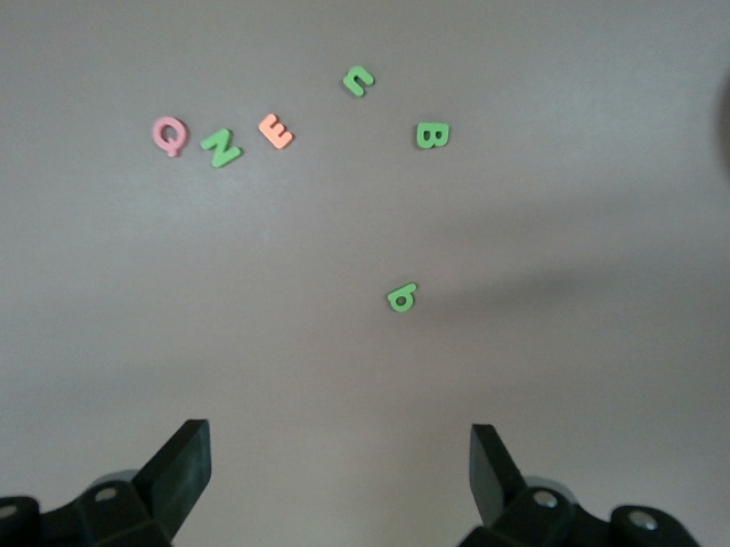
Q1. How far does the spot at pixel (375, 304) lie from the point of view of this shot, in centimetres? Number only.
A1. 49.5

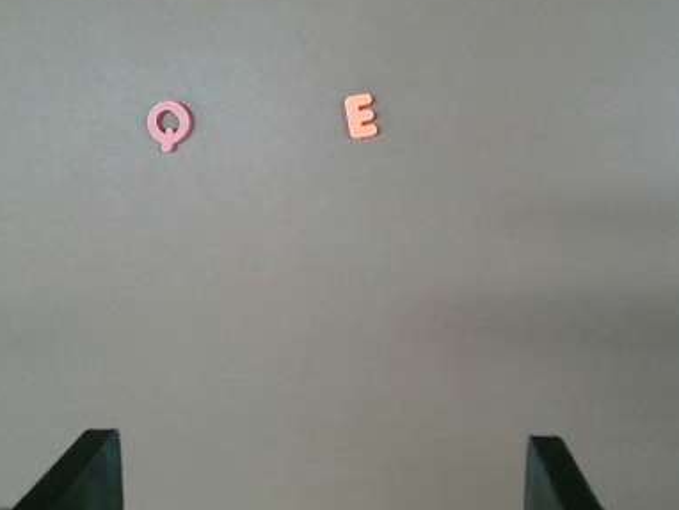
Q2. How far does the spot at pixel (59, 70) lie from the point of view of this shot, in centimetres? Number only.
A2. 52.8

